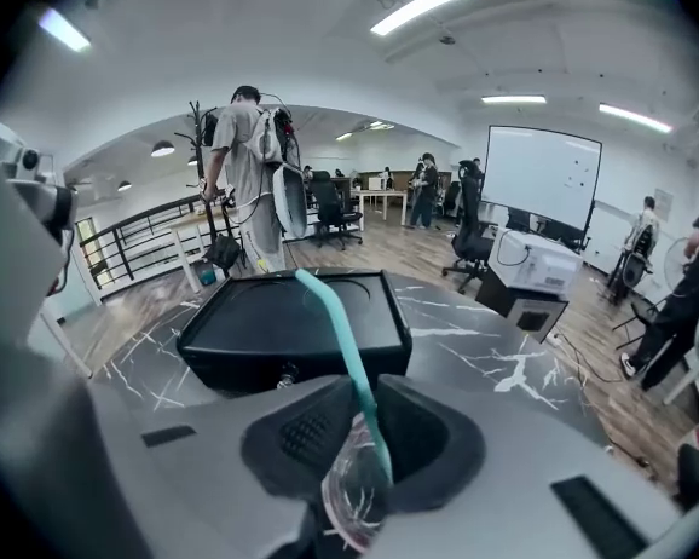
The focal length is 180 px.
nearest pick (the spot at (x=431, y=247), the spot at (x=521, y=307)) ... The spot at (x=521, y=307)
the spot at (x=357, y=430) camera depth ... 15 centimetres
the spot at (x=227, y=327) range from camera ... 18 centimetres
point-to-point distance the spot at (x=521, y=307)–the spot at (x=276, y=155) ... 158 centimetres
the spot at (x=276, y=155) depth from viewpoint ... 89 centimetres
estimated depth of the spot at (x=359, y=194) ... 326 centimetres
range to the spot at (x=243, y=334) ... 18 centimetres
